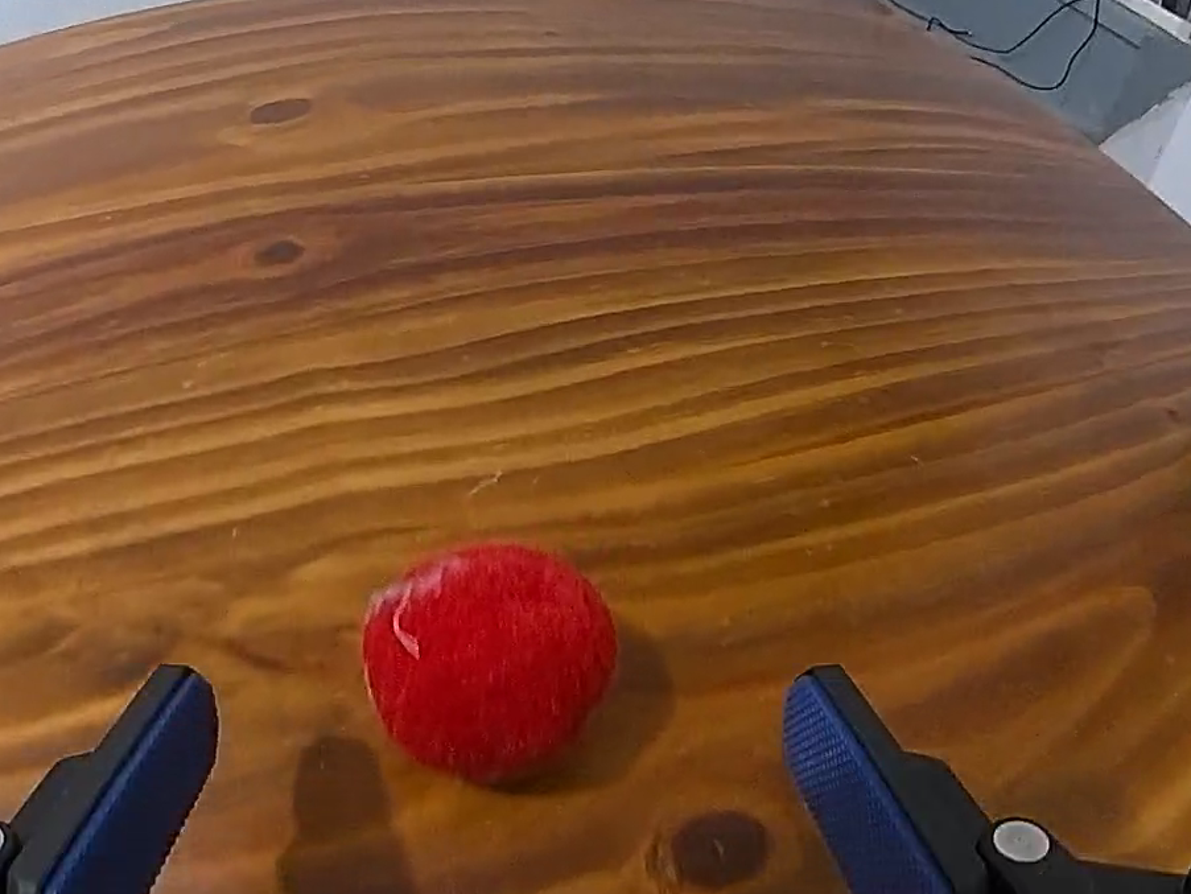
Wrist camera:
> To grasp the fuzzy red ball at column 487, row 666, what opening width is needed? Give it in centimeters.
Around 4.1 cm across.
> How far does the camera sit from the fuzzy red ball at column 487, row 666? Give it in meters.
That's 0.117 m.
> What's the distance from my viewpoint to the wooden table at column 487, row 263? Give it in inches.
Estimated at 9.5 in.
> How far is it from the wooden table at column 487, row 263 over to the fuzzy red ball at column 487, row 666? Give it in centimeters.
My estimate is 15.4 cm.
